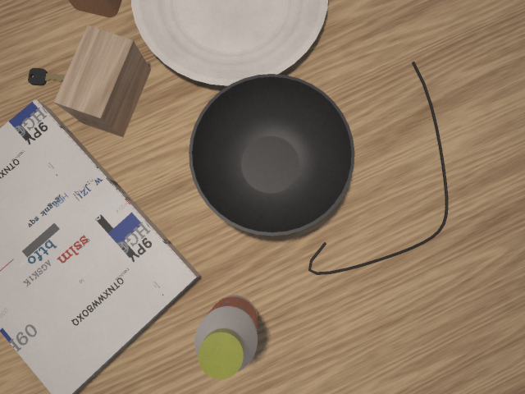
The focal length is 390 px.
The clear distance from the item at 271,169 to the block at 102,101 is 0.08 meters.
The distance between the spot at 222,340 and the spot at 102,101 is 0.24 meters.
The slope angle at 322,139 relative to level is 49 deg.
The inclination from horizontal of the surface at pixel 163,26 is 21 deg.
